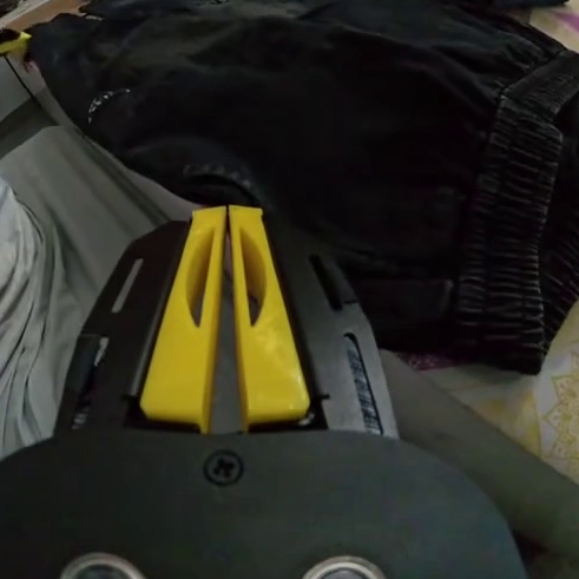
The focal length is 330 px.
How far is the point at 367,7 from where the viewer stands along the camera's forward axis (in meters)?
0.322

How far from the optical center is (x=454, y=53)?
0.234m

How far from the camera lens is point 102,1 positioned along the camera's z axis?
54.2 centimetres

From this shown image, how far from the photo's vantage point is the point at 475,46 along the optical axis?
234 millimetres

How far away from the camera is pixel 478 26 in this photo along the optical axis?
270 millimetres

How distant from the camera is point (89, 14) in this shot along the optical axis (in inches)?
20.27

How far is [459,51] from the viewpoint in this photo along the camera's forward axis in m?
0.233

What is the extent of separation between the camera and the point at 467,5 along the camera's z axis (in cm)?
29.7
